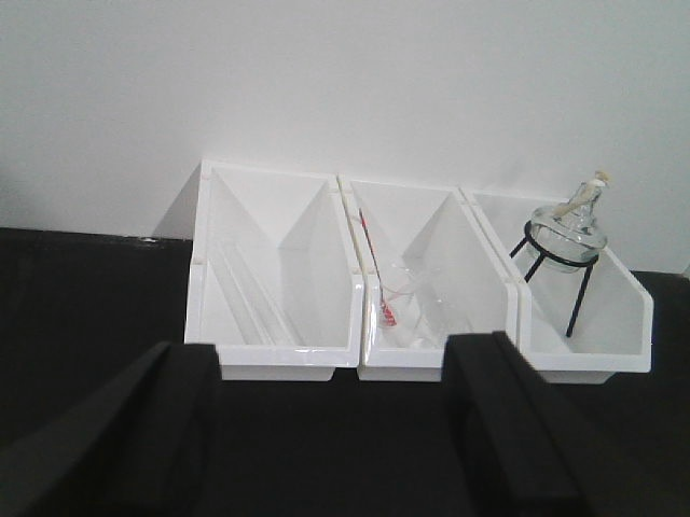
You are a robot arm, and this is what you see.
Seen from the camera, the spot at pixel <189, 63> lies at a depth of 529 mm.
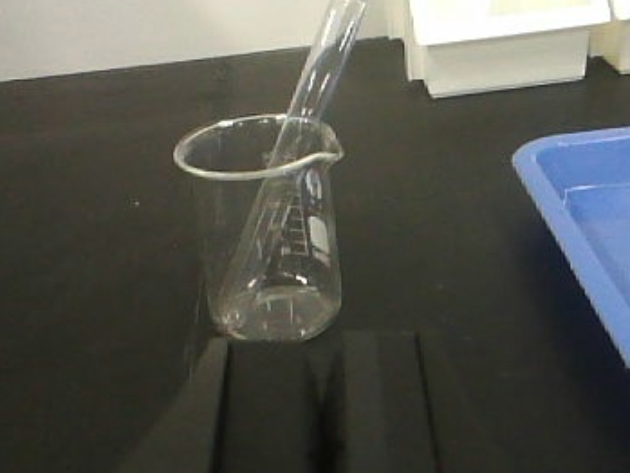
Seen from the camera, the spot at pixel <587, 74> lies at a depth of 743 mm.
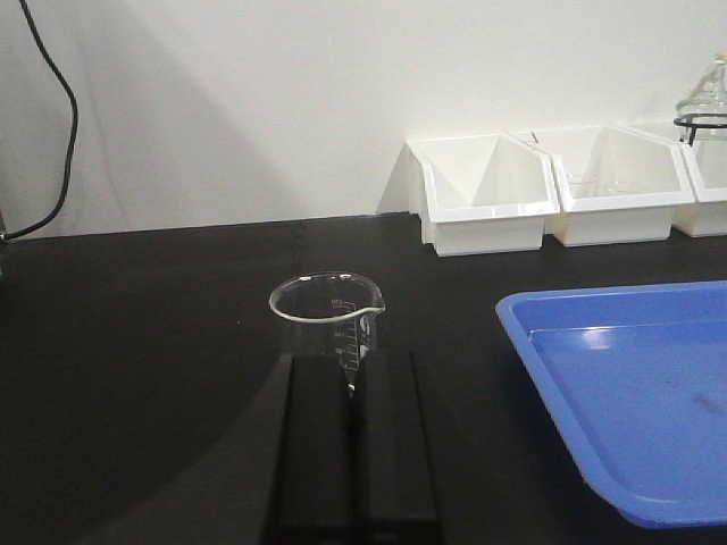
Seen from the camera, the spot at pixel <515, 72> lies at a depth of 832 mm.
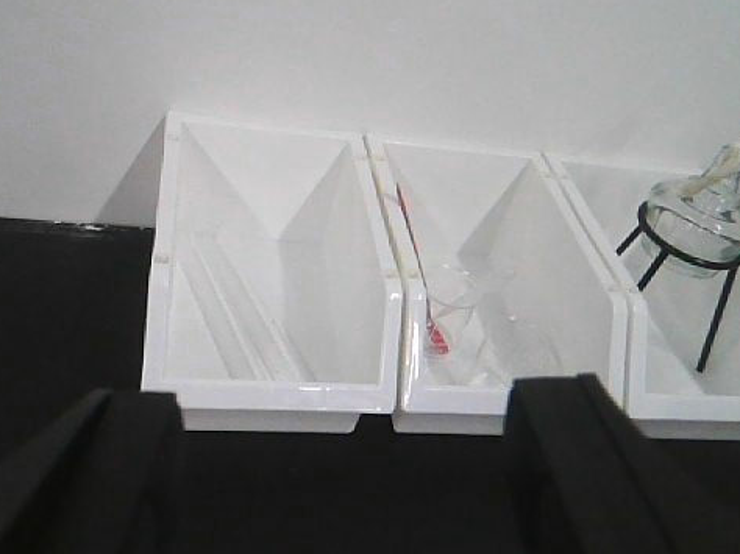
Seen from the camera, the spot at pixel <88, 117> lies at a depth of 577 mm.
